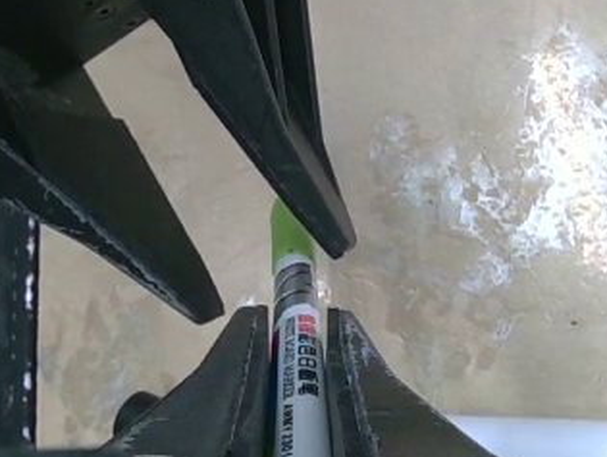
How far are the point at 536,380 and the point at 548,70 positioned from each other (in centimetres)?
13.6

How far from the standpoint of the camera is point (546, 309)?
0.298 meters

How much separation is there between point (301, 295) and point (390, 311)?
0.548 feet

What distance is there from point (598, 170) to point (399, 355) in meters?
0.112

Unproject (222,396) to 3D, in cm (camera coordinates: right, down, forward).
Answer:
(-1.1, 2.2, 10.0)

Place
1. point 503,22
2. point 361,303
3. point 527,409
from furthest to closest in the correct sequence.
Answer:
point 503,22 → point 361,303 → point 527,409

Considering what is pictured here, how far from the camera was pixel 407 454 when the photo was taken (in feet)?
0.266

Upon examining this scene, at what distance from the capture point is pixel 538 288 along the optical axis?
302 millimetres

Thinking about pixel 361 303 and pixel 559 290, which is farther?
pixel 361 303

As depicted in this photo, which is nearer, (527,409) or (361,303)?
(527,409)

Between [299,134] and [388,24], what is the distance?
0.673 feet

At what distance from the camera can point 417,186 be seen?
33.2 cm

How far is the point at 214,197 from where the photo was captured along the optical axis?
36.0 centimetres

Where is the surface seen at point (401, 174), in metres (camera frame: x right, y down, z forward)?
(0.043, -0.024, 0.336)

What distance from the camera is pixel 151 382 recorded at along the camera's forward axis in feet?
1.110

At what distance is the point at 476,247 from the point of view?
12.40 inches

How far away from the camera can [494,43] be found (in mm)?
344

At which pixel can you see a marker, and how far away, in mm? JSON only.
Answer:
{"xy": [297, 407], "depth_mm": 114}
